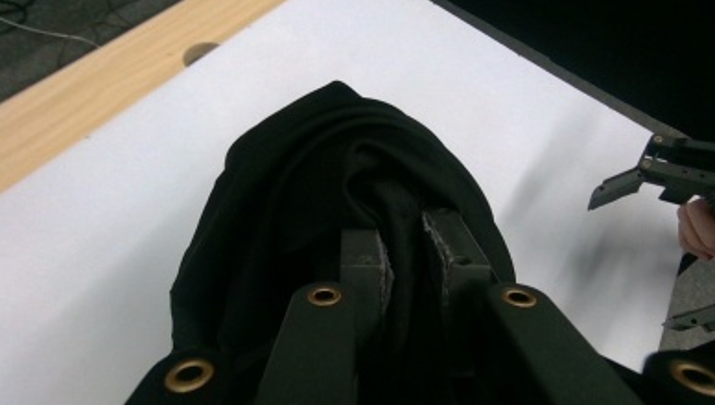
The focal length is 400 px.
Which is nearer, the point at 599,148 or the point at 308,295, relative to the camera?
the point at 308,295

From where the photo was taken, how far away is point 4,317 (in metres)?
0.273

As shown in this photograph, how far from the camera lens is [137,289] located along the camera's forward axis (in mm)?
295

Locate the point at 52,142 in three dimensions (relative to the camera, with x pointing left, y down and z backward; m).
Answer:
(0.271, -0.053, -0.356)

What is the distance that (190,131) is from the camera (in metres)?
0.364

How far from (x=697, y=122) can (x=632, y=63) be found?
23.9 centimetres

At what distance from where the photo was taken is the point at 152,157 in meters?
0.346

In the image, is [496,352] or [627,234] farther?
[627,234]

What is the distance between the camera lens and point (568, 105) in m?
0.452

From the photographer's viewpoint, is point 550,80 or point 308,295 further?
point 550,80

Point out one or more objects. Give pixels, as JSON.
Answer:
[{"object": "cloth", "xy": [293, 199]}]

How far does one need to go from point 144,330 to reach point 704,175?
1.358 feet

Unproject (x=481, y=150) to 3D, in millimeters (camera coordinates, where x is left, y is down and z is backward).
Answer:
(-127, -53, -407)

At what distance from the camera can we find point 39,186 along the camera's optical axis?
0.318 m

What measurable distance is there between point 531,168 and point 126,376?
1.284 feet

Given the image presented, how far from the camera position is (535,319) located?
0.214ft

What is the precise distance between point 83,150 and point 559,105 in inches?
18.80

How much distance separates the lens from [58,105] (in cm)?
37.3
